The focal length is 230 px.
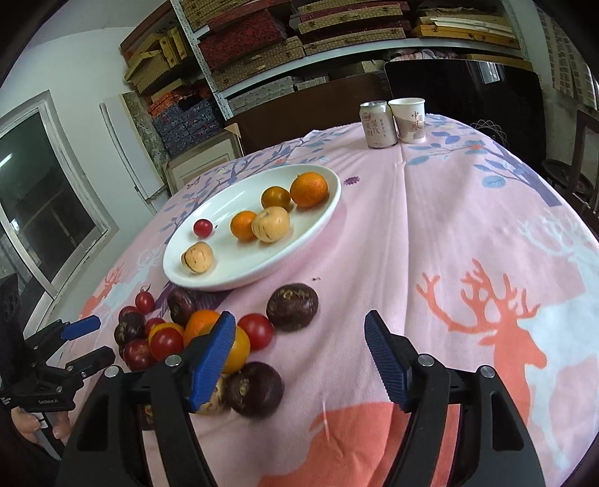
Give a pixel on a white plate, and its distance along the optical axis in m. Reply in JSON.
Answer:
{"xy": [321, 217], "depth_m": 0.214}

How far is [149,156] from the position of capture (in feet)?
4.19

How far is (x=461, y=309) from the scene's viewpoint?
5.19 inches

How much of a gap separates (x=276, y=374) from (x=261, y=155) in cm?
60.2

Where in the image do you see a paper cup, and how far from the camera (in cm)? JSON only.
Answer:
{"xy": [410, 120], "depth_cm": 33.5}

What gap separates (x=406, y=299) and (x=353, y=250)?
0.08 metres

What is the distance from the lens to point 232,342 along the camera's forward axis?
0.11 meters

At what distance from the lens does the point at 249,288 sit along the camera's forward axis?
9.10 inches

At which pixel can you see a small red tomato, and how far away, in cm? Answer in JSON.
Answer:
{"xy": [203, 227], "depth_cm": 31.6}

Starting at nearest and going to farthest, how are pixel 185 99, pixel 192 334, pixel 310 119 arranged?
pixel 192 334 → pixel 310 119 → pixel 185 99

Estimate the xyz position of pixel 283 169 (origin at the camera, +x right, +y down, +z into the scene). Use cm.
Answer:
(-2.9, -14.4, 36.8)

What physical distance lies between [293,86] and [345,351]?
1.33 meters

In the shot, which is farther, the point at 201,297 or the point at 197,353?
the point at 201,297

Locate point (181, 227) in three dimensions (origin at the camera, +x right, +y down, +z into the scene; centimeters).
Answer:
(-19.3, -4.4, 33.5)

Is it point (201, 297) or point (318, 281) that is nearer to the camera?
point (318, 281)

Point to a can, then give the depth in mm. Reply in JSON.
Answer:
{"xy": [378, 124], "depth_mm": 364}

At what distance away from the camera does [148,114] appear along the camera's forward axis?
3.905ft

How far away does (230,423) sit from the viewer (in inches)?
4.98

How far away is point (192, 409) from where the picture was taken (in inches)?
2.28

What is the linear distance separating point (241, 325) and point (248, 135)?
128.4cm

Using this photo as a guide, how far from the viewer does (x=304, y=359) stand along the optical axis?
153 mm
